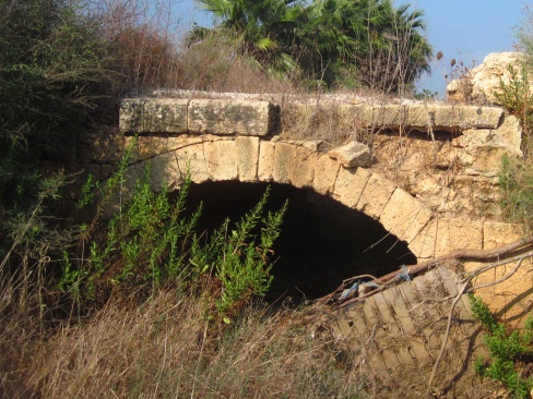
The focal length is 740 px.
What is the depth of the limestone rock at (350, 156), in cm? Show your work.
Opposite edges: (329, 156), (372, 153)
True size ≈ 34.8 cm
Size in pixels = √((372 − 329)² + (156 − 153)²) = 43 px
Depth = focal length × true size / size in pixels = 740 × 34.8 / 43 = 598.9 cm
